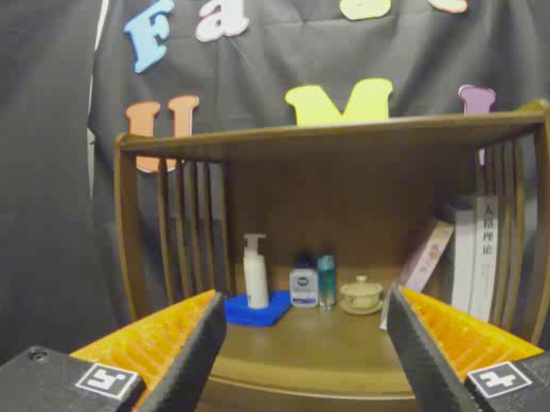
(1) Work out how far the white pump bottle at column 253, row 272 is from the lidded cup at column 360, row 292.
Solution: 217 mm.
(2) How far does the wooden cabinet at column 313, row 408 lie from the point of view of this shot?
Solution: 383 mm.
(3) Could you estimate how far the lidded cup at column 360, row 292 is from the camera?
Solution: 632 mm.
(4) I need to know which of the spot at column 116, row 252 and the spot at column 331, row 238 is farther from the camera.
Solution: The spot at column 116, row 252.
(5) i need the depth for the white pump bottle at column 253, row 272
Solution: 686 mm.
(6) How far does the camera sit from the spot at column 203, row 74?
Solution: 1131 mm.
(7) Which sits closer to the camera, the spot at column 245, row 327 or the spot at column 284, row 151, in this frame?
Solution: The spot at column 284, row 151.
